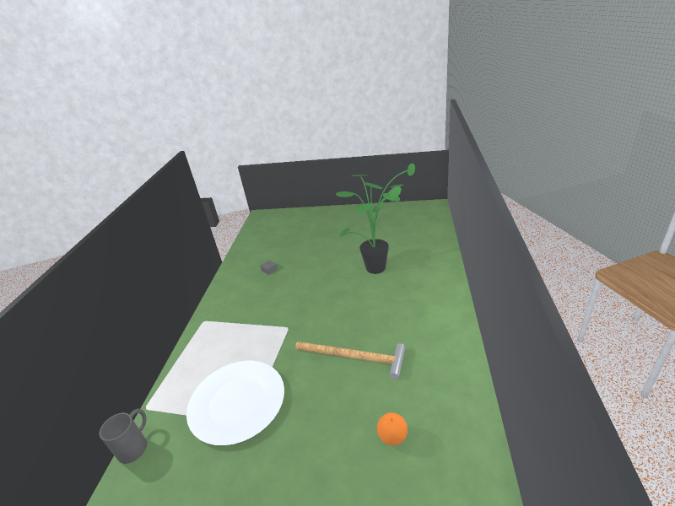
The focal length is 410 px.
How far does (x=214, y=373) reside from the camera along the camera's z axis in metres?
1.216

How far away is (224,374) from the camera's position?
1211 mm

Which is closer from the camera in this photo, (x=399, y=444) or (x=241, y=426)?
(x=399, y=444)

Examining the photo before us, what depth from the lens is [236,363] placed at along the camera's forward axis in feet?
4.060

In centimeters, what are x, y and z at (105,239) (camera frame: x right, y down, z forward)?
(-80.1, -4.8, 142.3)

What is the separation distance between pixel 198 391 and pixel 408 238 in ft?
3.253

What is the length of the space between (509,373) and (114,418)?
961 mm

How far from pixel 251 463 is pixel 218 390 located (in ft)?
0.824

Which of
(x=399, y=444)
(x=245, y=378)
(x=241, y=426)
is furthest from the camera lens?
(x=245, y=378)

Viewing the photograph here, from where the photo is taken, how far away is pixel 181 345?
4.436 ft

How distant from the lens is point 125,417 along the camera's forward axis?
3.405ft

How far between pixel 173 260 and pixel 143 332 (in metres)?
0.363

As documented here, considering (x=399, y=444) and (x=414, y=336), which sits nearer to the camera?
(x=399, y=444)

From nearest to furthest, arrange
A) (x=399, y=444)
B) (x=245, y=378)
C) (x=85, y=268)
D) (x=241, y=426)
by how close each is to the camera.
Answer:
(x=399, y=444), (x=241, y=426), (x=245, y=378), (x=85, y=268)

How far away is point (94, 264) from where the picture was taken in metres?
1.364

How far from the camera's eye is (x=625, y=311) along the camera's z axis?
2.365 metres

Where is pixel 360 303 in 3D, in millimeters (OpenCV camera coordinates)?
(80, 173, 1418)

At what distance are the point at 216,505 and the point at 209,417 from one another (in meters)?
0.234

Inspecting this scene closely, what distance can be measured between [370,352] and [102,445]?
0.961 metres

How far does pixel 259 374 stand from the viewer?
3.933 ft

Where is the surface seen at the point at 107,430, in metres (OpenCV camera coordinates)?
(-0.571, 0.441, 1.023)

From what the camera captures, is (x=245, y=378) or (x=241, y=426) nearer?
(x=241, y=426)

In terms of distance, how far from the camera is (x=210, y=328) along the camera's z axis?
140.0 centimetres
